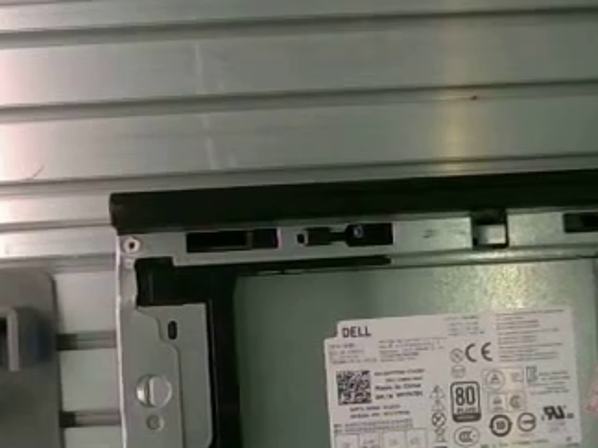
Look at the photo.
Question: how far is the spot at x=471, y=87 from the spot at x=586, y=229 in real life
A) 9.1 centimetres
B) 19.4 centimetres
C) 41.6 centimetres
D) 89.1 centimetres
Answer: B

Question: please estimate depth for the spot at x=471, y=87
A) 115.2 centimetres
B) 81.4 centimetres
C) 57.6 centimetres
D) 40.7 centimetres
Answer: D

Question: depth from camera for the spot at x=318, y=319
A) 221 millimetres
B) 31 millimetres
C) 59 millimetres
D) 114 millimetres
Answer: A

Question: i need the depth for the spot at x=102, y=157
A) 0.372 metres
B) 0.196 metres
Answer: A

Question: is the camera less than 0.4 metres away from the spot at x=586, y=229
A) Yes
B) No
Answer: A

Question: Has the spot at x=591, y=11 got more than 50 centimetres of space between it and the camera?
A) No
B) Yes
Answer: A

